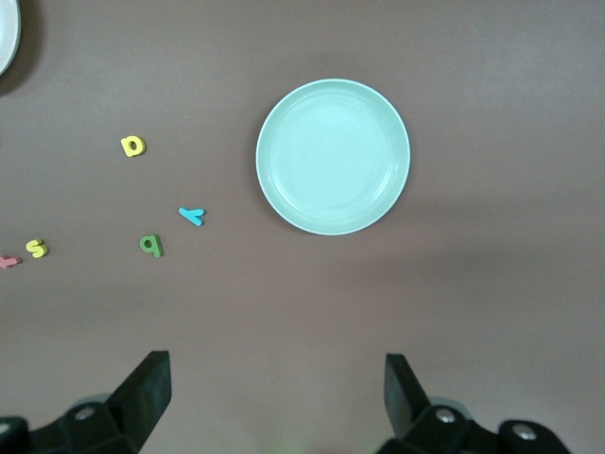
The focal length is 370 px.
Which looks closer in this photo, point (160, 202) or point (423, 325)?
point (160, 202)

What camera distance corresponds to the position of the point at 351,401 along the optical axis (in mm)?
596

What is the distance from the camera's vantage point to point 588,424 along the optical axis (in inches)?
24.35

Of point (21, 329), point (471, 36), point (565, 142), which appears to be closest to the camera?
point (471, 36)

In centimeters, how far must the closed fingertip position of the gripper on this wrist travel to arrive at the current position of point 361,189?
36.6

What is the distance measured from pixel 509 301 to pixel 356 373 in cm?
26.1

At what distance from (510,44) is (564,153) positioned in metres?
0.167

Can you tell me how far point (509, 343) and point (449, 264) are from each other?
174 mm

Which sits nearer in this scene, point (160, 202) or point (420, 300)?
point (160, 202)

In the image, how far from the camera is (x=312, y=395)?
23.28 inches

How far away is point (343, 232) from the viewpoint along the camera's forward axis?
1.639 ft

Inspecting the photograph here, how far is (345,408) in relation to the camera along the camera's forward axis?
1.965 feet

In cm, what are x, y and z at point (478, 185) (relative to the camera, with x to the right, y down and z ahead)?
(24.3, -6.0, 50.9)

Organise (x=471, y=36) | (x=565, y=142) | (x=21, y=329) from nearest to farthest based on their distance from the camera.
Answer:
(x=471, y=36), (x=565, y=142), (x=21, y=329)

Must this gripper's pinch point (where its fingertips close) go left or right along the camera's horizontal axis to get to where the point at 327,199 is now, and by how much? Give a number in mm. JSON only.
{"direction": "right", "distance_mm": 42}

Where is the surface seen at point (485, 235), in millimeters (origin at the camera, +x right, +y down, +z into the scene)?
(262, 10, 528)

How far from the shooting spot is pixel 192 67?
18.10 inches

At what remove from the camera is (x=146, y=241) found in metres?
0.516

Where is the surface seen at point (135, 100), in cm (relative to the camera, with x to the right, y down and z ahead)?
(-21.8, -16.4, 46.8)

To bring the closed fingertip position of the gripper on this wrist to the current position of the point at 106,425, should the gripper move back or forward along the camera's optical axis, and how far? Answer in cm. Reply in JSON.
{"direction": "back", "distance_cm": 6.1}

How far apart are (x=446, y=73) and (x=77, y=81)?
47.2cm

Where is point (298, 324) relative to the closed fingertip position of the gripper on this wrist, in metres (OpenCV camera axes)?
(0.001, 0.087, 0.393)

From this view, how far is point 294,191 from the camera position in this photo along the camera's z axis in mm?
497

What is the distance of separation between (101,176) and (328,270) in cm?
34.0

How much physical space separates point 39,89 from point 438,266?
58.8 centimetres

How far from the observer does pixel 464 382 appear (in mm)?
591

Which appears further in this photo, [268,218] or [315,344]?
[315,344]
